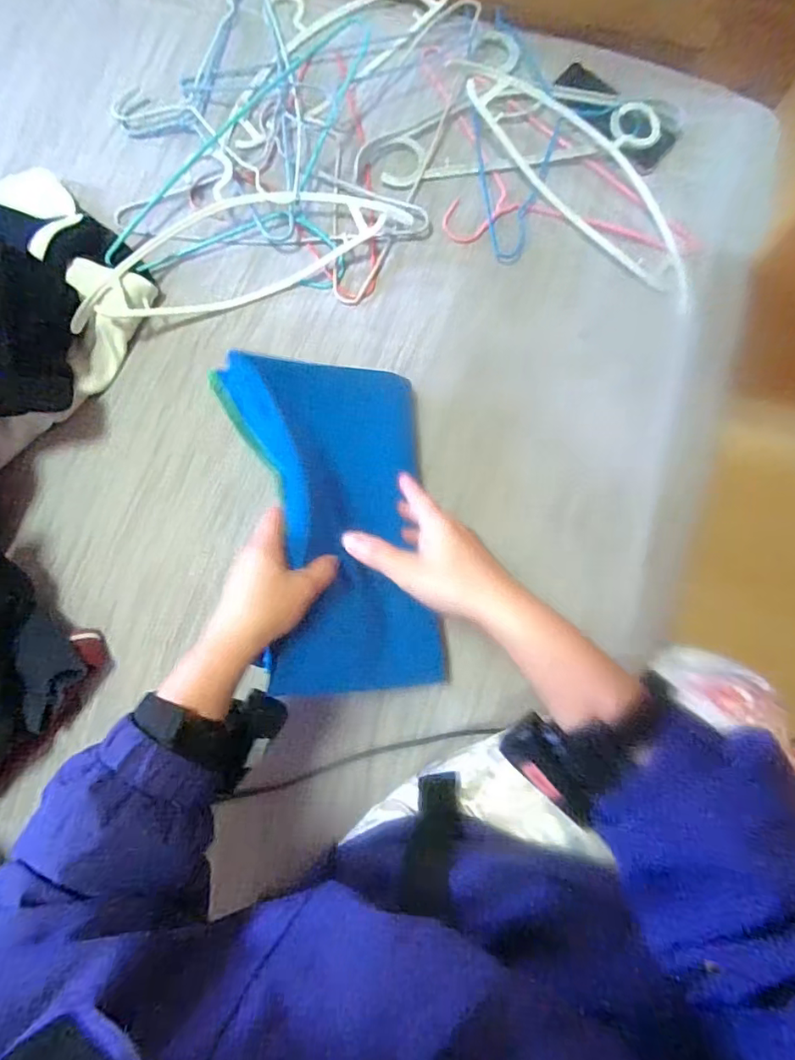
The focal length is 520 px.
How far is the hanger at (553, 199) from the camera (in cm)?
64.5
